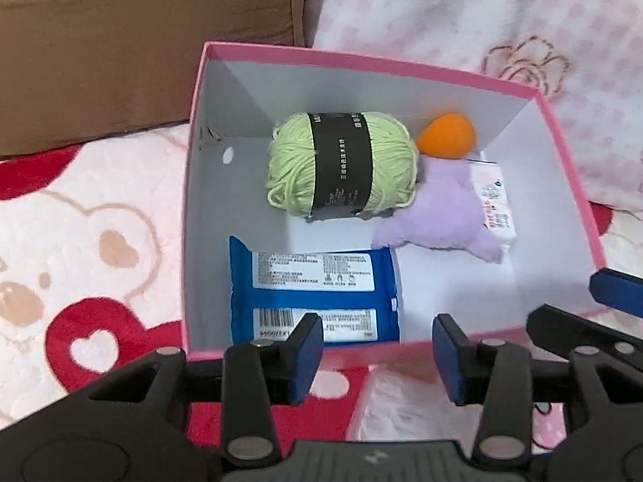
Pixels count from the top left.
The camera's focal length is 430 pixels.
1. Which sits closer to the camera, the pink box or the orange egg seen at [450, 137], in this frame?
the pink box
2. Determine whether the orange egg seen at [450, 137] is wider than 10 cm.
no
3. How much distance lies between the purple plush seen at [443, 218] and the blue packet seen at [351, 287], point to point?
about 9.5 cm
